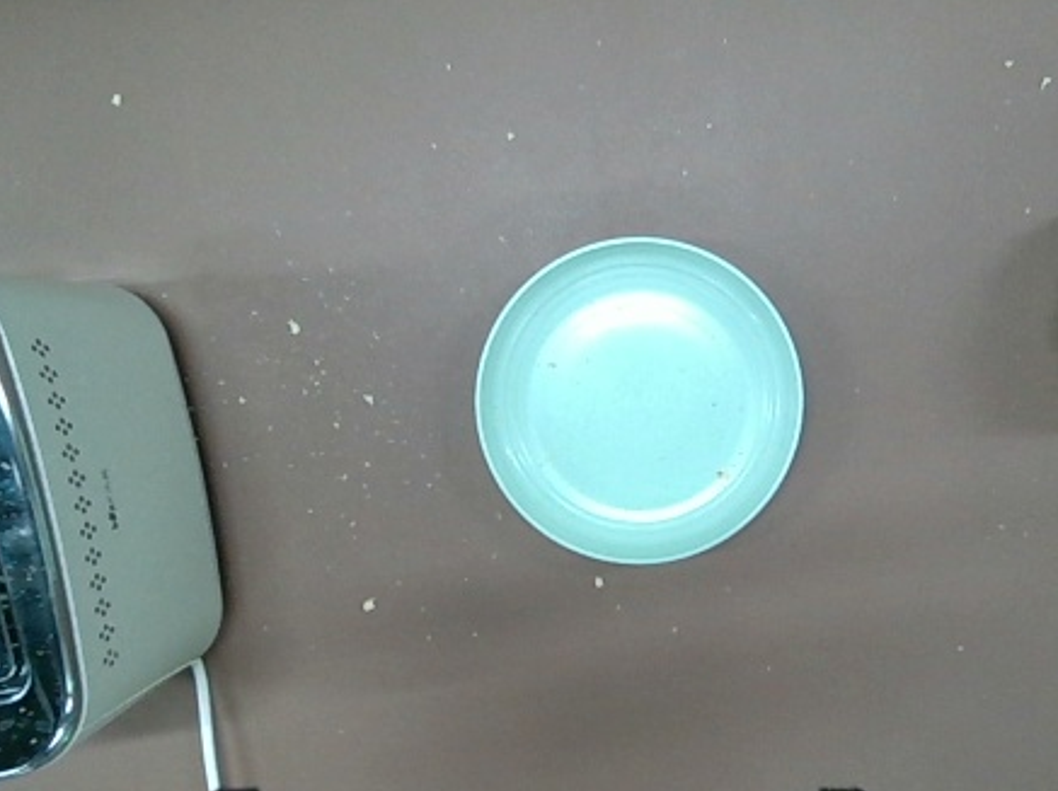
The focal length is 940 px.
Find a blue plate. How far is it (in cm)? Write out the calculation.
Position in the image: (640, 395)
Edges: (478, 400), (802, 400)
Span in the image = 802 − 478 = 324 px
True span ≈ 19.8 cm
Distance from the camera = focal length × true span ÷ span in the image = 940 × 19.8 ÷ 324 = 57.4 cm
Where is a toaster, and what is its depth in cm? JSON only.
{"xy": [23, 564], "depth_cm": 43.0}
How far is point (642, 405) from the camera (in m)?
0.588
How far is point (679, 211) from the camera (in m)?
0.578
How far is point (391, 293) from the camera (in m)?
0.589
